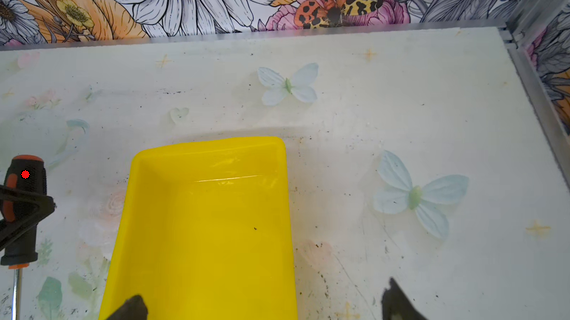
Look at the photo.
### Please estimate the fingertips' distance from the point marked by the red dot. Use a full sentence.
From the end effector fingertips to the point marked by the red dot it is 0.267 metres.

